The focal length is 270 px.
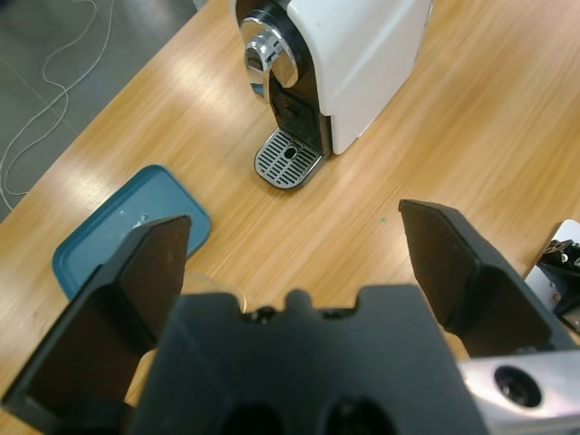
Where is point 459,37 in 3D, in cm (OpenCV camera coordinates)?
(25.3, -30.4, 40.7)

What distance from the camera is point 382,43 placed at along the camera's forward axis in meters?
0.28

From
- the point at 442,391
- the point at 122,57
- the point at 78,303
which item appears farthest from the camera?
the point at 122,57

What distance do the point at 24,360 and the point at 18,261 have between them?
162mm

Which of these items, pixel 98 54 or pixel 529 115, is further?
pixel 98 54

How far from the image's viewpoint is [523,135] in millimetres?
355

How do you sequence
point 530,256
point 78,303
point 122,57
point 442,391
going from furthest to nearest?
point 122,57, point 530,256, point 78,303, point 442,391

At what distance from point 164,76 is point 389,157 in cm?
42.5

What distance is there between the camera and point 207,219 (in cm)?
39.4

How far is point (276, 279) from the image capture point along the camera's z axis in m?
0.36

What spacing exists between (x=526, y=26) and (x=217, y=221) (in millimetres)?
558

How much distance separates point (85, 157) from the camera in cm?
47.0

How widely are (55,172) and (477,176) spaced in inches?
26.71

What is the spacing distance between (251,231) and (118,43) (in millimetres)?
2003

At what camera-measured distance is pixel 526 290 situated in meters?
0.06

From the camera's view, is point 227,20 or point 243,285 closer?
point 243,285

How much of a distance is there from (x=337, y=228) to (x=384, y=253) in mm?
69

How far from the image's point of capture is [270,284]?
1.197ft

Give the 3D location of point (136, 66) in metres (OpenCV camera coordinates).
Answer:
(-0.936, -0.988, 1.562)

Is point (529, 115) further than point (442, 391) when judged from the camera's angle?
Yes

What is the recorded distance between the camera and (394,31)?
10.97 inches

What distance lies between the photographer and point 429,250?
0.10 m

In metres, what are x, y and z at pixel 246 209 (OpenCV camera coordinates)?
(-0.074, -0.037, 0.398)
